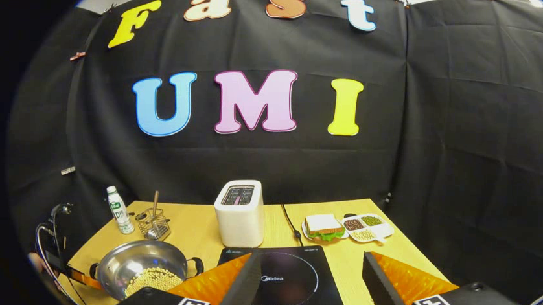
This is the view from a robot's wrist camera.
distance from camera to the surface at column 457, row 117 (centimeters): 67.4
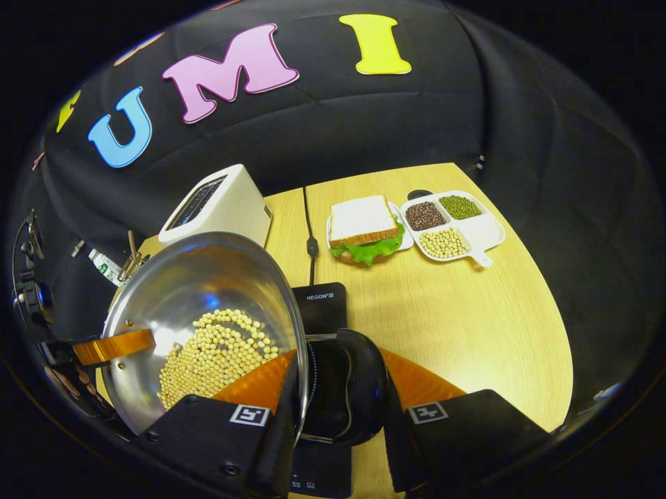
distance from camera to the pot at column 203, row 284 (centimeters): 22.6
